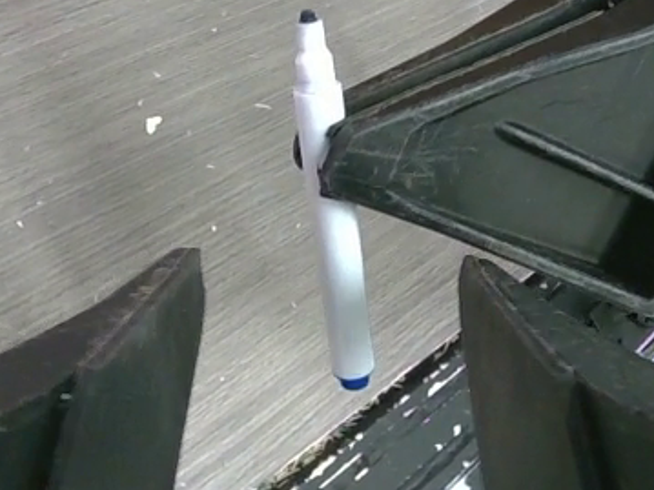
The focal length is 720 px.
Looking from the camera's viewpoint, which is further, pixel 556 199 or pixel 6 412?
pixel 556 199

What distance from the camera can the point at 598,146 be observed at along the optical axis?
149 mm

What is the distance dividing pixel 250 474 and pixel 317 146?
0.279m

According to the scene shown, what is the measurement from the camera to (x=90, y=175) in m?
0.353

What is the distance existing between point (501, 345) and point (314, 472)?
0.987 feet

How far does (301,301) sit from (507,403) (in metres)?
0.293

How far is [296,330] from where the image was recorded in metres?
0.395

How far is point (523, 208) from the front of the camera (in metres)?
0.149

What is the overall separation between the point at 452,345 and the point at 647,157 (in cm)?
30.1

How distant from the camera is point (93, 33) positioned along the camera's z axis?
0.363m

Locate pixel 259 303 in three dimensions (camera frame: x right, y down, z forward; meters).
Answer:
(-0.036, 0.031, 0.387)

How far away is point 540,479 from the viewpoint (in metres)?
0.092

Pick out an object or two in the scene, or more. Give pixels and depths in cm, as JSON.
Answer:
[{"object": "pen", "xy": [336, 275], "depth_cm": 14.4}]

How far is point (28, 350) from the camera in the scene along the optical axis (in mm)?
96

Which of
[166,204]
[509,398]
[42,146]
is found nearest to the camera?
[509,398]

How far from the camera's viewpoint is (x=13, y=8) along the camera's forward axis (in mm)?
345

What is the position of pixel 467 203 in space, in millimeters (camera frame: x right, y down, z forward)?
(28, -9, 143)

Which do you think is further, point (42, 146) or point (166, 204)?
point (166, 204)
